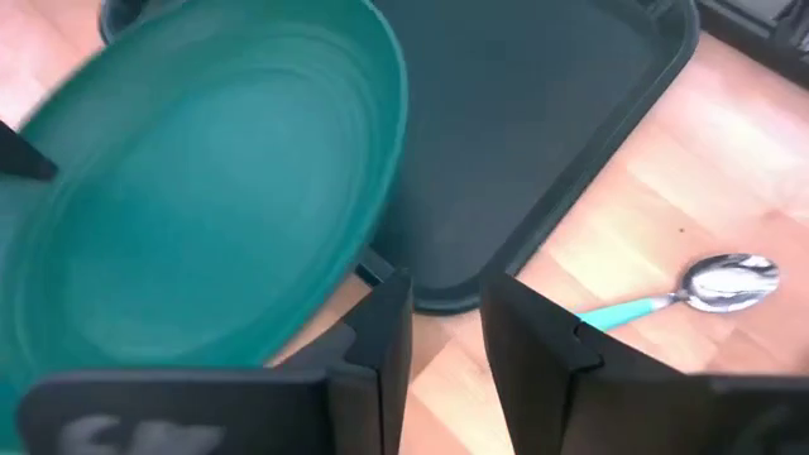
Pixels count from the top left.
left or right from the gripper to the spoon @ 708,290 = right
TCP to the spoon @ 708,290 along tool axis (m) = 0.155
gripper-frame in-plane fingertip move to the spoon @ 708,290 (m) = 0.202 right, 0.087 down
